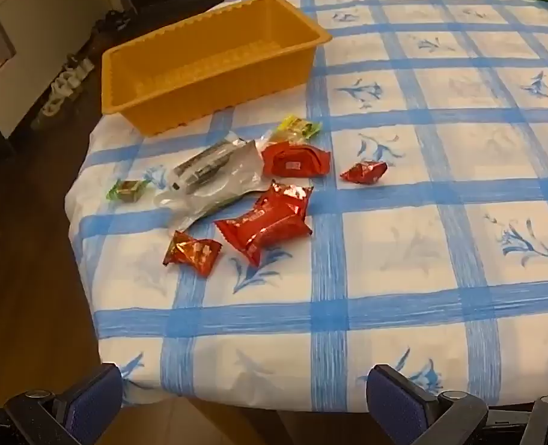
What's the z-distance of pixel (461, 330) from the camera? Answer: From where the picture was taken, pixel (461, 330) is about 297 mm away.
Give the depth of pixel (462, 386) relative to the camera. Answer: Measured from the camera, pixel (462, 386) is 280 mm away.
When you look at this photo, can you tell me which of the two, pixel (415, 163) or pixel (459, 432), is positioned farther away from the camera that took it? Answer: In terms of distance to the camera, between pixel (415, 163) and pixel (459, 432) the larger belongs to pixel (415, 163).
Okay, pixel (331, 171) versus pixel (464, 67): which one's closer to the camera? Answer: Comparing pixel (331, 171) and pixel (464, 67), the smaller distance from the camera belongs to pixel (331, 171).
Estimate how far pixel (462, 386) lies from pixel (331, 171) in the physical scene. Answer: Straight-line distance, pixel (331, 171) to pixel (462, 386): 232 mm.
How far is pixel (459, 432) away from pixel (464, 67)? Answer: The actual distance between pixel (459, 432) and pixel (464, 67) is close to 553 mm.
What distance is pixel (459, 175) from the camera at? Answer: Pixel (459, 175) sits 398 mm from the camera.
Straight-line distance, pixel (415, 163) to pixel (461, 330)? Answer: The direct distance between pixel (415, 163) and pixel (461, 330) works out to 179 mm.
